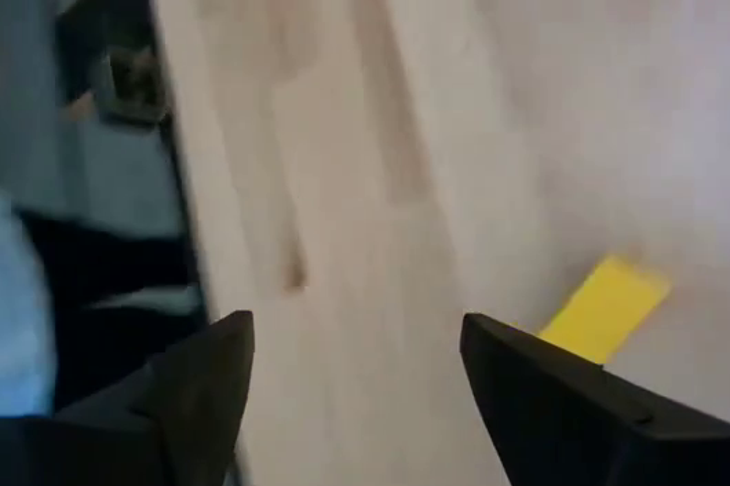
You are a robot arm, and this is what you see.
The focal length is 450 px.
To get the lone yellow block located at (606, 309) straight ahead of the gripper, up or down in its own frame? Down
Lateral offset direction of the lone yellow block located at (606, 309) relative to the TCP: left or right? Right
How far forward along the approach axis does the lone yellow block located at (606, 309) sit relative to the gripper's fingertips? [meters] 0.058 meters
